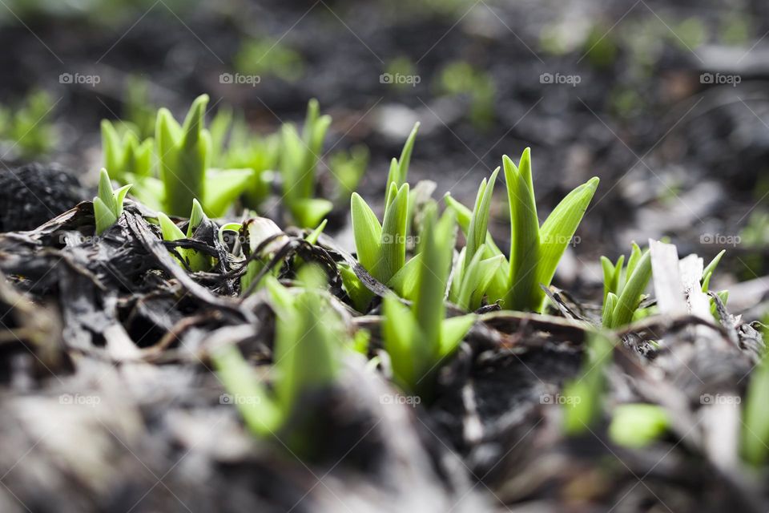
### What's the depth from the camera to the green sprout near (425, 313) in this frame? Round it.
30 centimetres.

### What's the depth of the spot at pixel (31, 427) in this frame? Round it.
26 centimetres.

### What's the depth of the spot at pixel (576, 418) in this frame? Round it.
26 centimetres.

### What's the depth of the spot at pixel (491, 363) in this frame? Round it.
32 centimetres.

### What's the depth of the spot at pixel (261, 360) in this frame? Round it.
31 centimetres.

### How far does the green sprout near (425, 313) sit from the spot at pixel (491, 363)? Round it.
4 centimetres.

